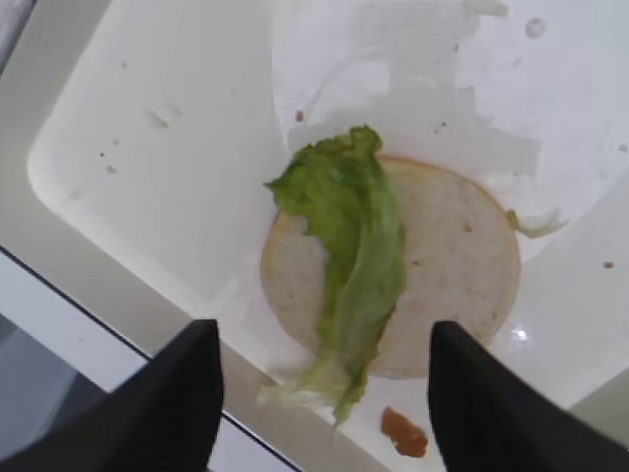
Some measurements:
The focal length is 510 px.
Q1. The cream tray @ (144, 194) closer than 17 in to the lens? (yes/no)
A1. yes

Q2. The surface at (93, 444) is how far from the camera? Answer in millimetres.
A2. around 72 mm

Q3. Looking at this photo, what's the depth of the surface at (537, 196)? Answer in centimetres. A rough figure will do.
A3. around 18 cm

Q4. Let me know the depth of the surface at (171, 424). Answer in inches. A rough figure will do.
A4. around 3 in

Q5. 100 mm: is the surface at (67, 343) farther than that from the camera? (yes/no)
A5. yes

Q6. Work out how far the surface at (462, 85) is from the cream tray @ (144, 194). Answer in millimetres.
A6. around 127 mm

